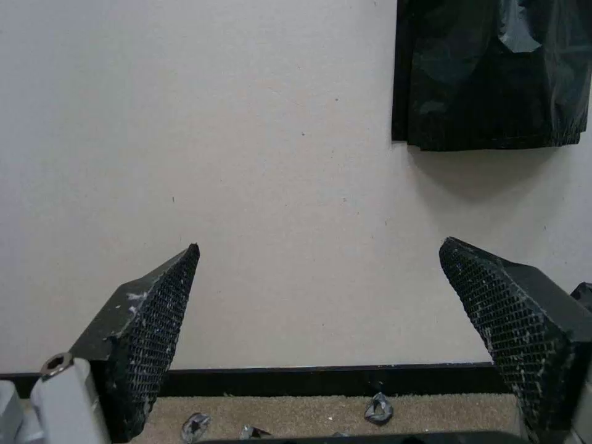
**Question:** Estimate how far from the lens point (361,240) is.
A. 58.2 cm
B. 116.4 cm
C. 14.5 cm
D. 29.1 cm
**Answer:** A

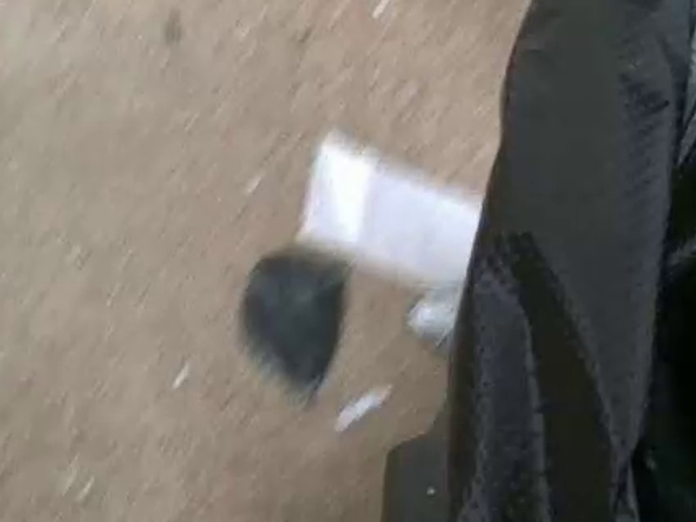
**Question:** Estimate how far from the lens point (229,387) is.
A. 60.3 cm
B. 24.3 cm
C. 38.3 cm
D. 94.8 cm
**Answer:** C

